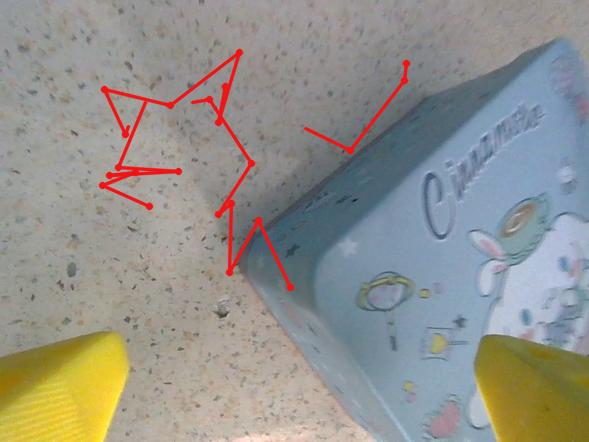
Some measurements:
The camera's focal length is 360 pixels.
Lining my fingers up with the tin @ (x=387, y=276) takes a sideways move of 0.027 m to the right.
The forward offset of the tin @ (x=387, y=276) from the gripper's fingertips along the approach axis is 0.026 m.
